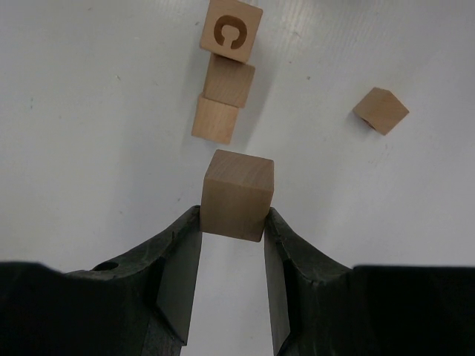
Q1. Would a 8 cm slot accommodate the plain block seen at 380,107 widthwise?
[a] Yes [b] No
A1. a

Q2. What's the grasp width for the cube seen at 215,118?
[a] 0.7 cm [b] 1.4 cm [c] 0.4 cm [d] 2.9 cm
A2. d

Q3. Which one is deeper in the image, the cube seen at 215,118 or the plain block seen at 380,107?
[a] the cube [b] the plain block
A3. b

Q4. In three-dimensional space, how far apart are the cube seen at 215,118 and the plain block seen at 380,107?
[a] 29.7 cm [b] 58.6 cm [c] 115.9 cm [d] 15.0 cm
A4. d

